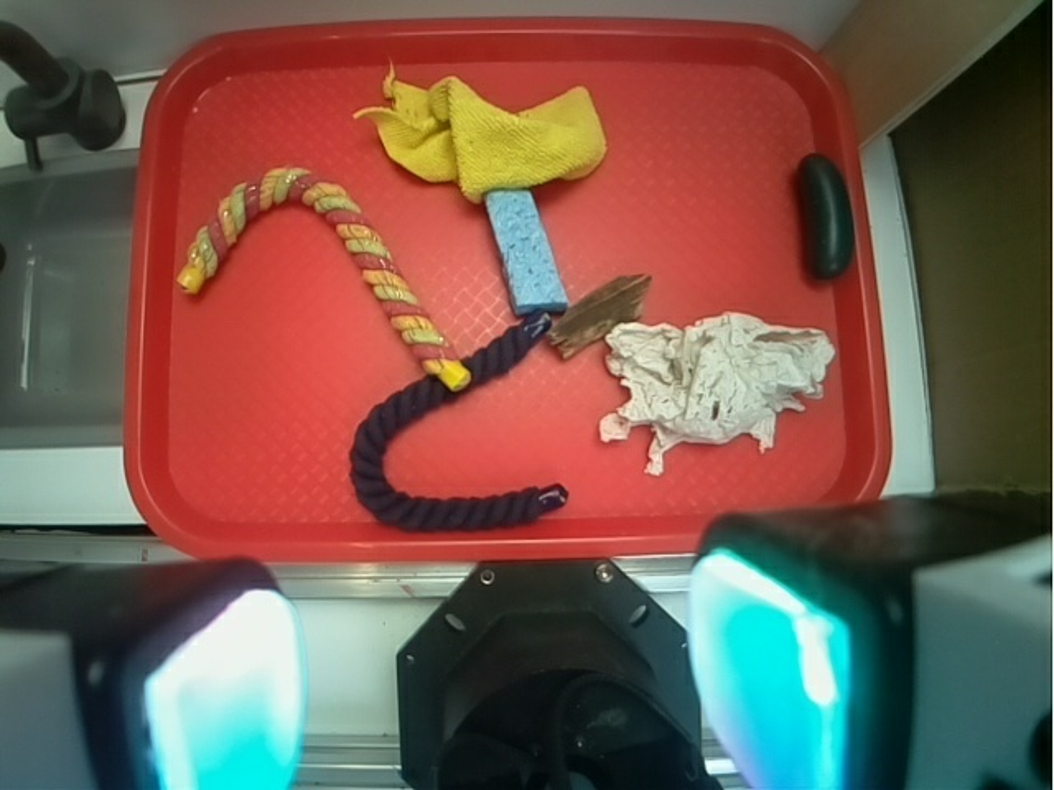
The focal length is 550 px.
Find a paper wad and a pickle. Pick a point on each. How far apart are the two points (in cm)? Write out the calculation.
Paper wad: pixel (717, 382), depth ~ 26.1 cm
Pickle: pixel (825, 218), depth ~ 28.4 cm
Difference in the image plane ~ 11.5 cm
Depth difference = 28.4 - 26.1 = 2.3 cm
Straight-line distance = sqrt(difference in the image plane**2 + depth difference**2) = sqrt(11.5**2 + 2.3**2) = 11.7 cm
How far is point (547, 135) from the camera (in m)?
0.265
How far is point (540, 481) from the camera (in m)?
0.288
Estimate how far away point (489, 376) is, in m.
0.289
